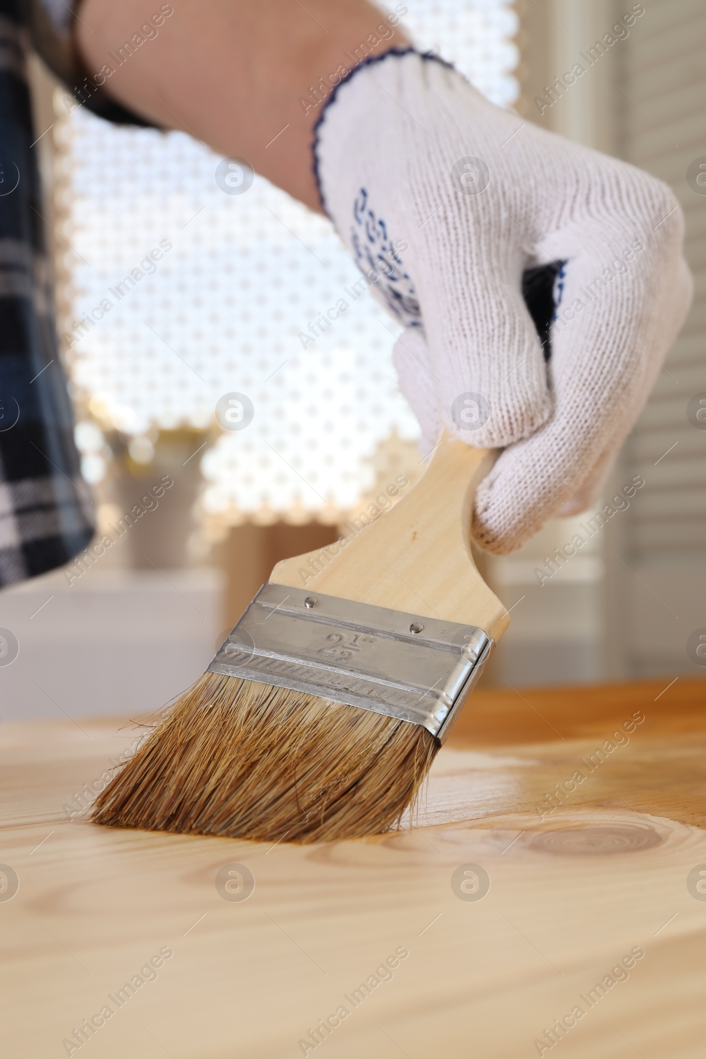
[request] Judge whether the metal ferrule lies more than 200 mm away from the camera. Return a boolean.
[reply] True
[request] Estimate the distance from the camera to the paint brush. In millimetres, please.
[reply] 358 mm.
[request] If I'm looking through this camera, how far away is the white knit glove? In millimetres, please.
[reply] 418 mm.
